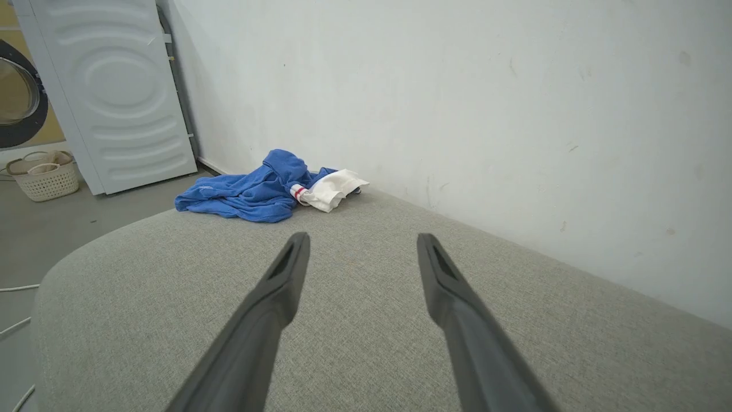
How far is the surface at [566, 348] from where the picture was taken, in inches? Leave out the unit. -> 9.0
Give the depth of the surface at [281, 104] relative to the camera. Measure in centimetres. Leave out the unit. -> 90.7
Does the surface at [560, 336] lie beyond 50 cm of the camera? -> Nope.
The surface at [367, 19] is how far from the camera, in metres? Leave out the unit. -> 0.578
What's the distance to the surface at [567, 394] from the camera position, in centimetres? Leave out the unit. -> 19.5
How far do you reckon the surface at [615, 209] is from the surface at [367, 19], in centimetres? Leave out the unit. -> 57.0
